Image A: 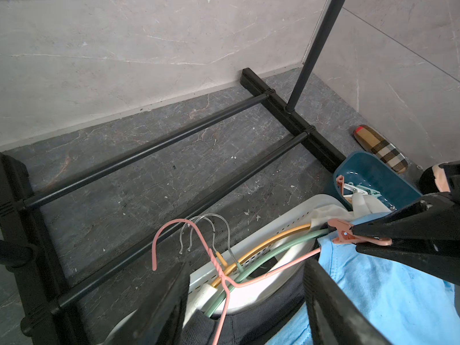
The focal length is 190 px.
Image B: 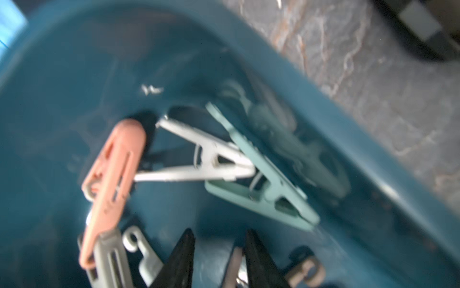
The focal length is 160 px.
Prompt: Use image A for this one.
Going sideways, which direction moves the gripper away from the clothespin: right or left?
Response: left

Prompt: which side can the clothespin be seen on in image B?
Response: left

